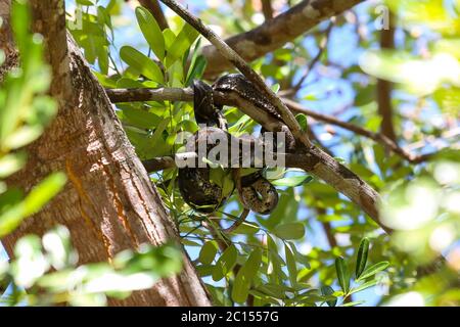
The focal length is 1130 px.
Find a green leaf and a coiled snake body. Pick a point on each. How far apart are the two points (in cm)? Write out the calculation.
Green leaf: at (246, 276), depth ≈ 213.4 cm
Coiled snake body: at (200, 176), depth ≈ 203.6 cm
Offset in the image plane ≈ 20.9 cm
Depth offset = 213.4 - 203.6 = 9.8 cm
Straight-line distance = √(offset in the image plane² + depth offset²) = √(20.9² + 9.8²) = 23.1 cm
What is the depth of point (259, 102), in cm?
214.0
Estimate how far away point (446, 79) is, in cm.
130.6
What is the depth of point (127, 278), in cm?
136.7
